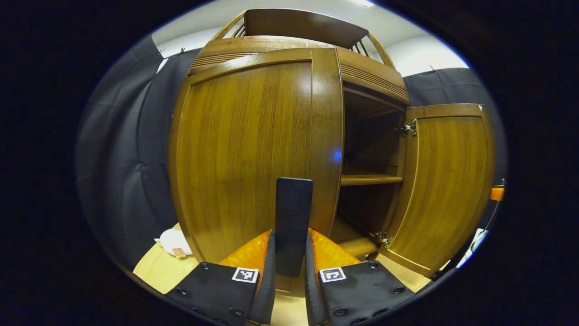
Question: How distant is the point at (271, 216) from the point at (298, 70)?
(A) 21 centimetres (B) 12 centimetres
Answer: (A) 21 centimetres

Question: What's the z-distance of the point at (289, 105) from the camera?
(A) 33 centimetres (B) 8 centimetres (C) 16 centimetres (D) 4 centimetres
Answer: (C) 16 centimetres

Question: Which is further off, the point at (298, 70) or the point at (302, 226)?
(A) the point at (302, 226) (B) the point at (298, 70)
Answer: (B) the point at (298, 70)

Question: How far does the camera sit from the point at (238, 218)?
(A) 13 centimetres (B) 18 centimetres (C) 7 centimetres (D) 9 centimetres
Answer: (B) 18 centimetres

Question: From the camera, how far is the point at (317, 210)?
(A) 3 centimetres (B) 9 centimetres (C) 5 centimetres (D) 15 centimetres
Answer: (D) 15 centimetres

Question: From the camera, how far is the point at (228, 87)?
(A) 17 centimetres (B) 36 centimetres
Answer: (A) 17 centimetres

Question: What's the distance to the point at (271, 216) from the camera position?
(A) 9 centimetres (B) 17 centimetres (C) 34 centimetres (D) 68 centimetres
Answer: (B) 17 centimetres

